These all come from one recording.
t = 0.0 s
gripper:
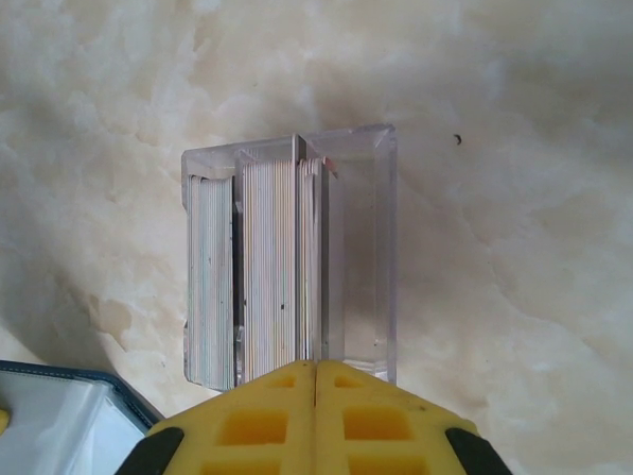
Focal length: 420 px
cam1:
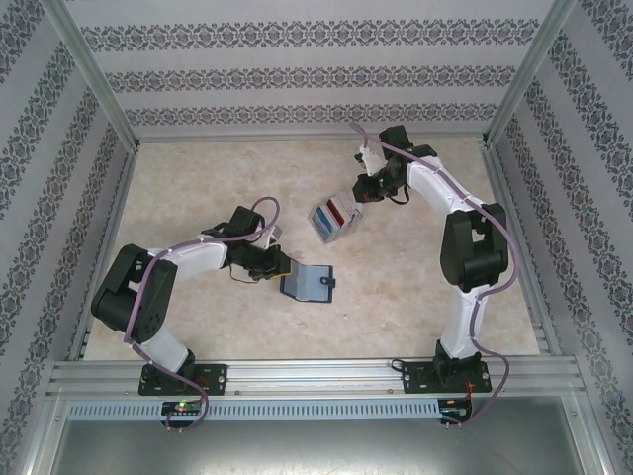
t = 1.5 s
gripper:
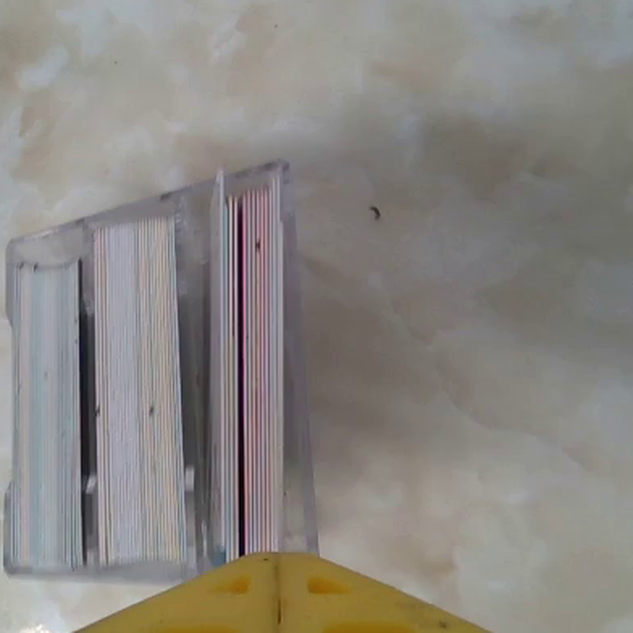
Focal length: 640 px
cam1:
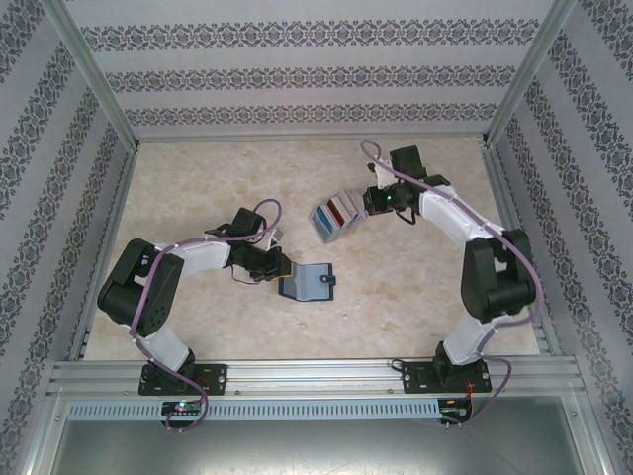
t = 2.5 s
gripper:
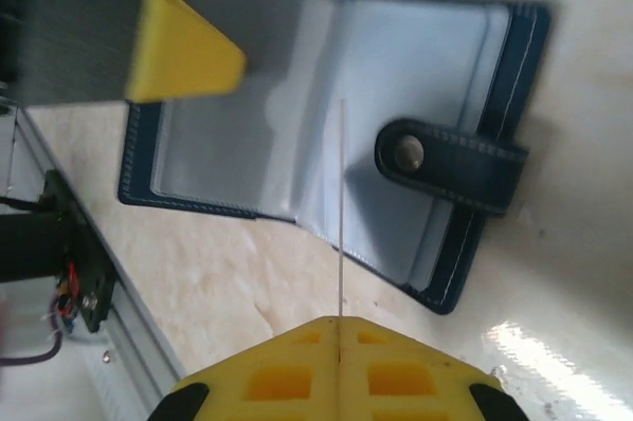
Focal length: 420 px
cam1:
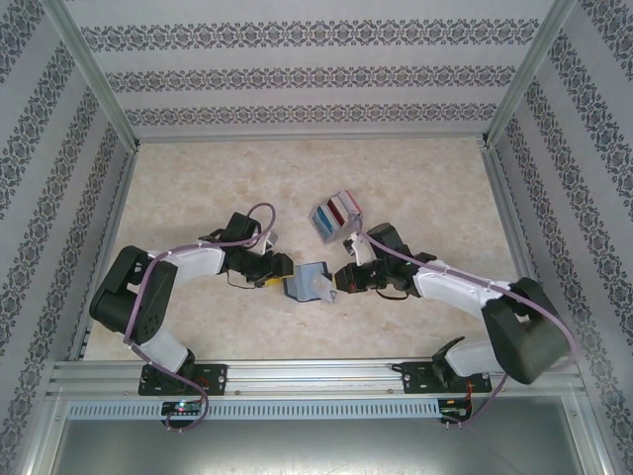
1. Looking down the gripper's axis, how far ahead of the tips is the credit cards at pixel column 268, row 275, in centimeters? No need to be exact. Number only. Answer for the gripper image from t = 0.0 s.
6
